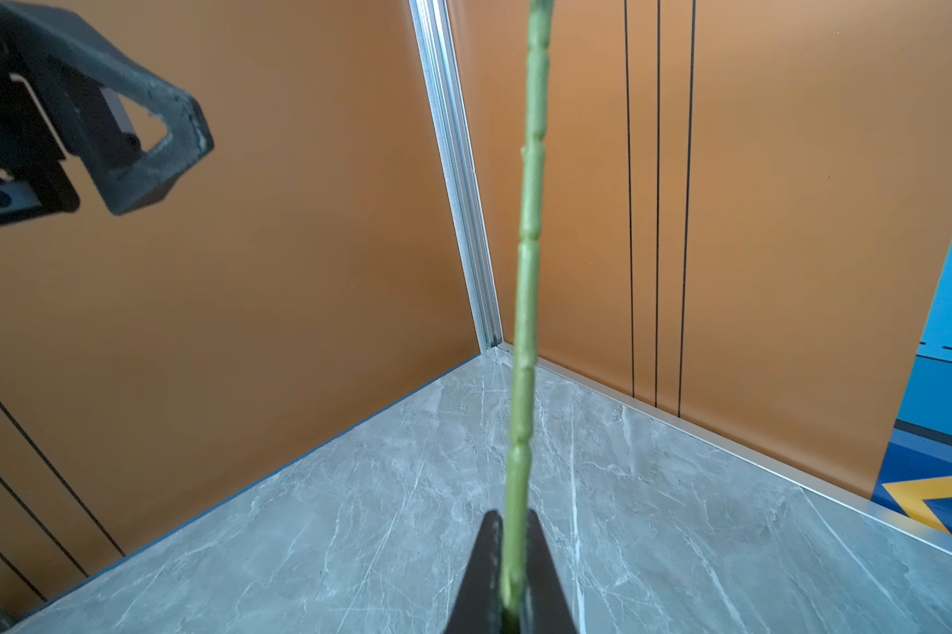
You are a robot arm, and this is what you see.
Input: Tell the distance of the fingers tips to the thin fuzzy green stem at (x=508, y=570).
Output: about 0.021 meters
